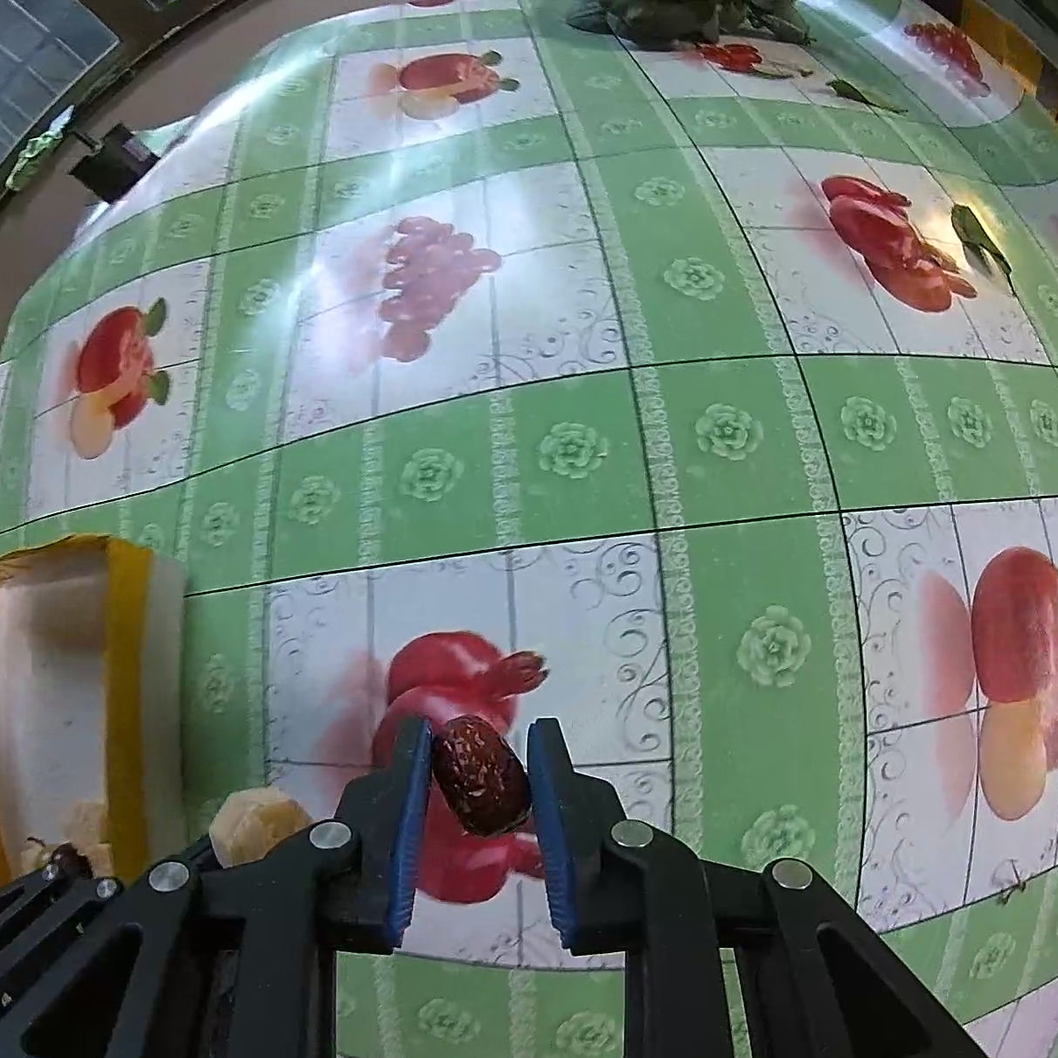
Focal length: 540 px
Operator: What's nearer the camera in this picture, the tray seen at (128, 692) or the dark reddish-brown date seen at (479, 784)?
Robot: The dark reddish-brown date.
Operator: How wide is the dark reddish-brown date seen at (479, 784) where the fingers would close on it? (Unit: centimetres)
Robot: 1.8 cm.
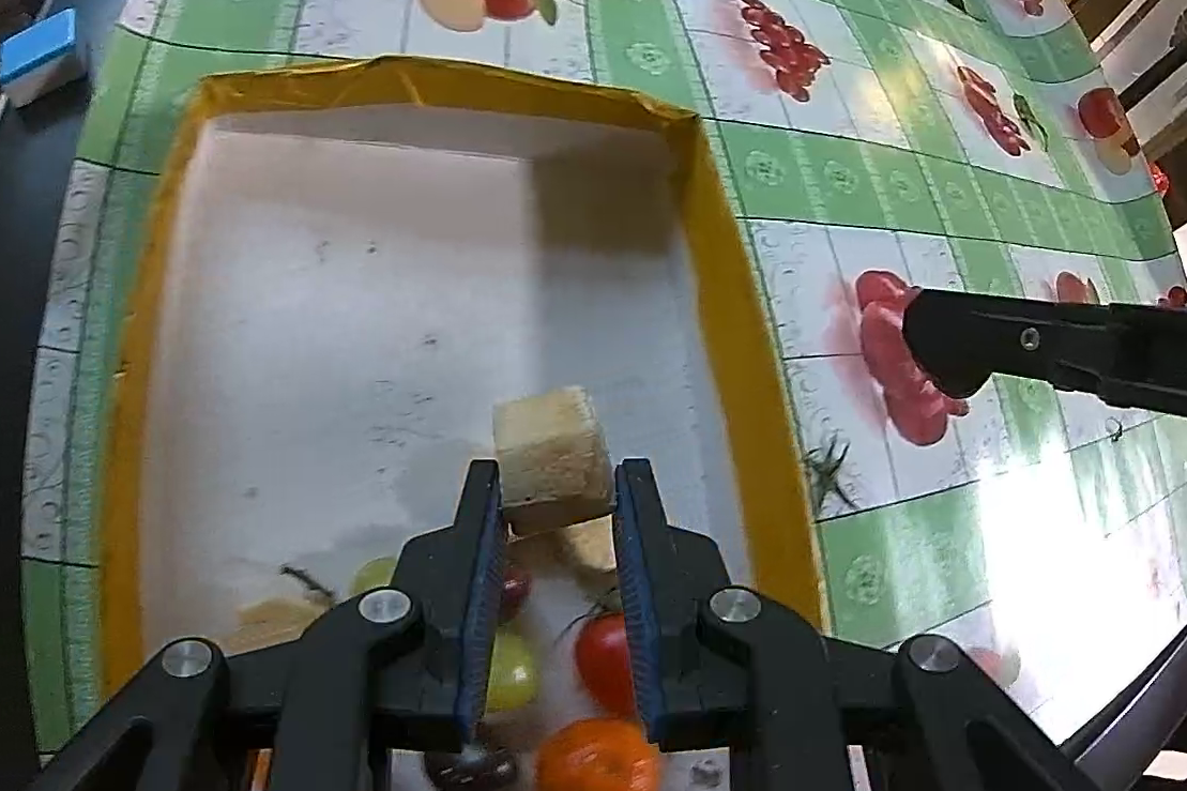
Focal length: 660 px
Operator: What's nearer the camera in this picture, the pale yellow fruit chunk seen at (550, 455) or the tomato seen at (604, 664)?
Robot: The pale yellow fruit chunk.
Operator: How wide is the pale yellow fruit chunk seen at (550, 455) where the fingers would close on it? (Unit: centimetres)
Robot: 1.9 cm.
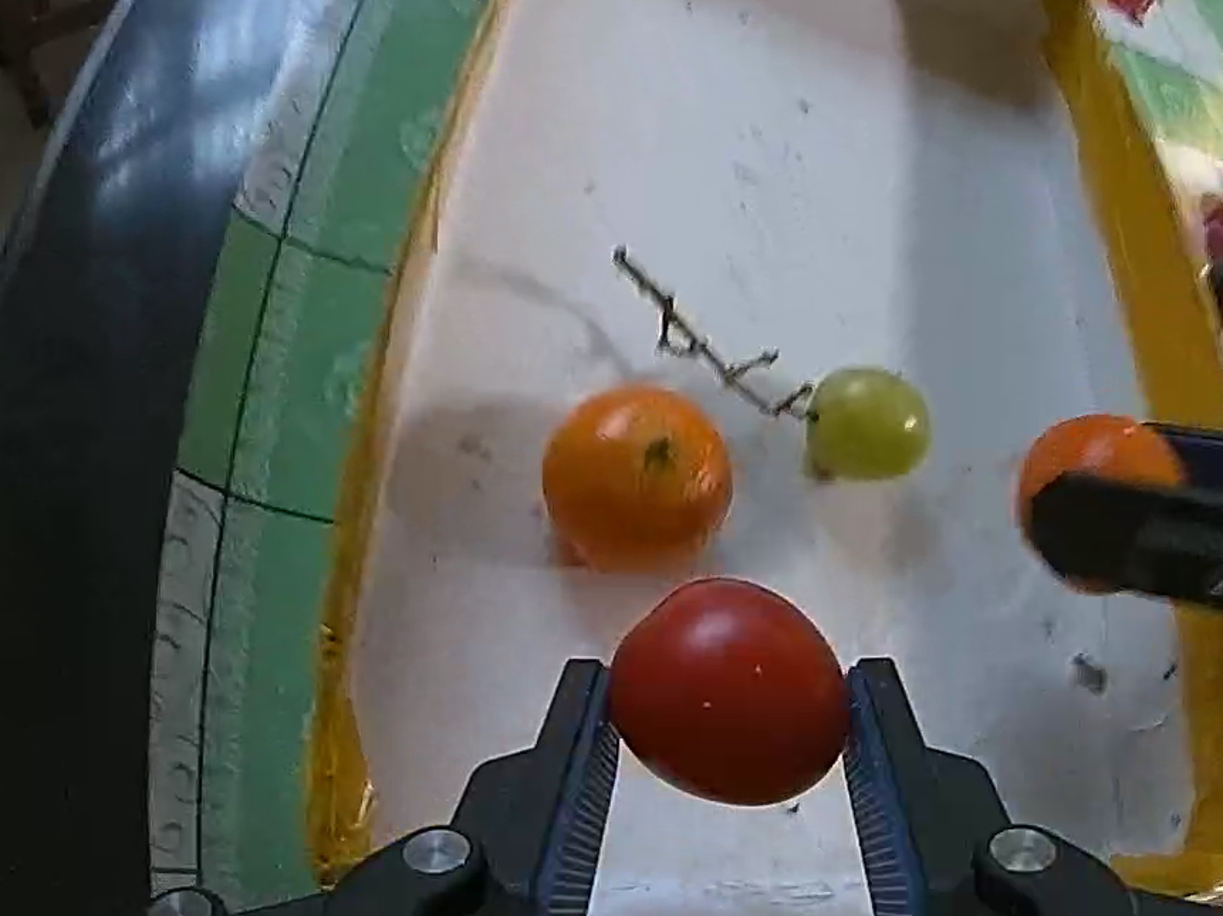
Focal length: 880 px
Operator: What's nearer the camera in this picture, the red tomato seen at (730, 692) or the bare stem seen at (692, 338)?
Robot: The red tomato.
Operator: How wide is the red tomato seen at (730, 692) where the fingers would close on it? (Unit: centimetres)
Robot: 3.2 cm.
